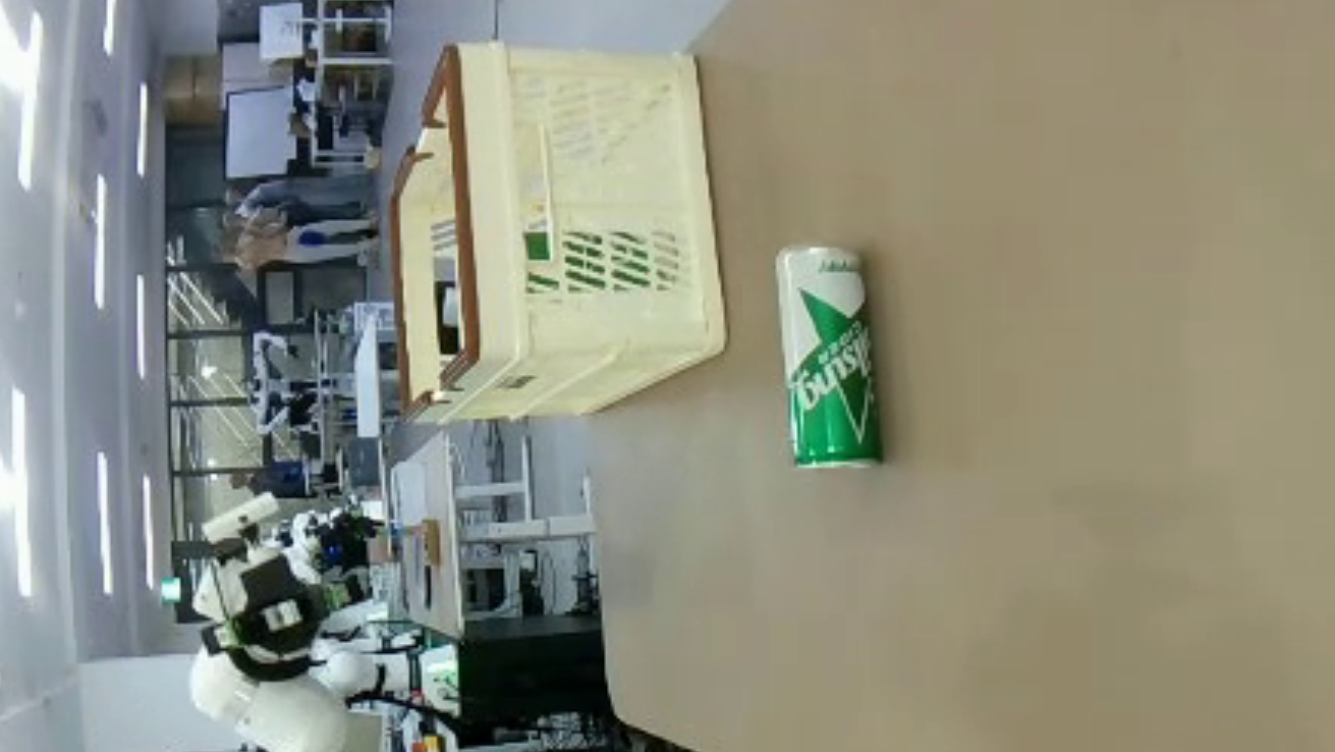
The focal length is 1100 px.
**Guess how far the basket is from the lens. [cm]**
About 79.9 cm from the camera.

**Guess how far the can is from the lens. [cm]**
About 62.0 cm from the camera.

**how long is the thing, the can
[cm]**
It comes to about 12.6 cm.

**For a two-finger grasp, how wide is the can (cm)?**
Just about 5.3 cm.

